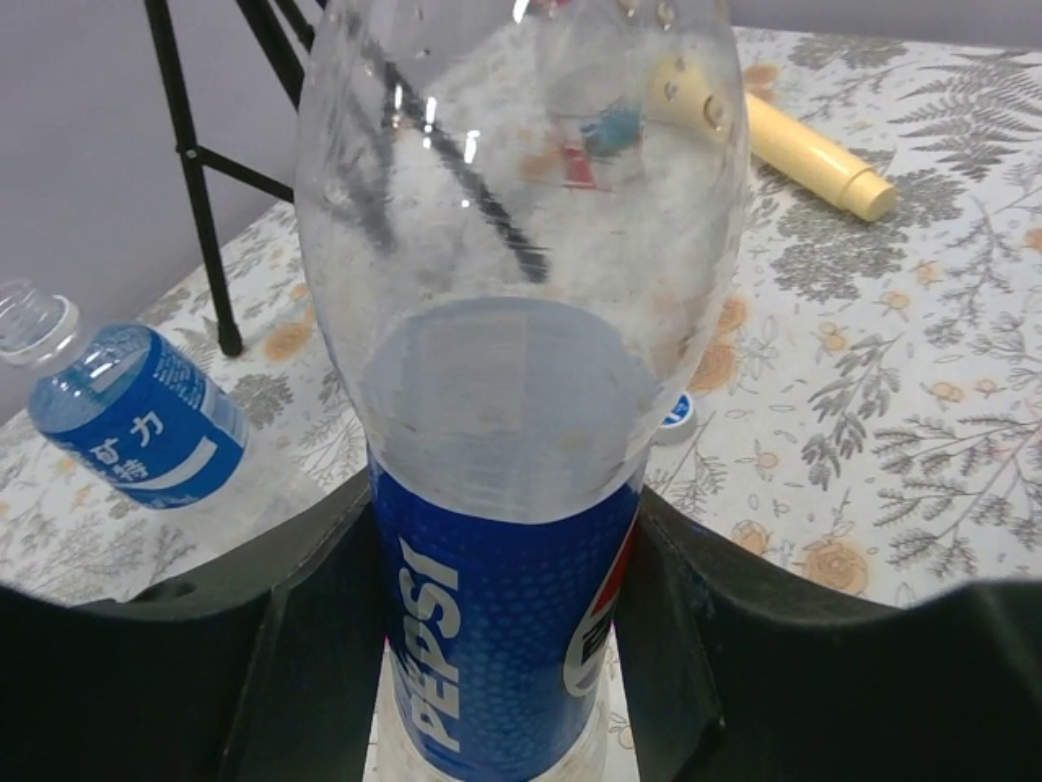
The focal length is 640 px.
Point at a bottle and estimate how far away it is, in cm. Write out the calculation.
Position in the image: (121, 399)
Edges: (99, 477), (186, 356)
Apparent span = sqrt((186 - 99)^2 + (477 - 356)^2) = 149 px
Real span: about 6.3 cm
Depth = focal length * real span / apparent span = 640 * 6.3 / 149 = 27.1 cm
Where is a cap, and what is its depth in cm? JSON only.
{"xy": [678, 430], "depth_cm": 35.3}
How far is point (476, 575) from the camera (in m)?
0.10
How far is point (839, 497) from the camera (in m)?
0.32
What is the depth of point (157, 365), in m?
0.27
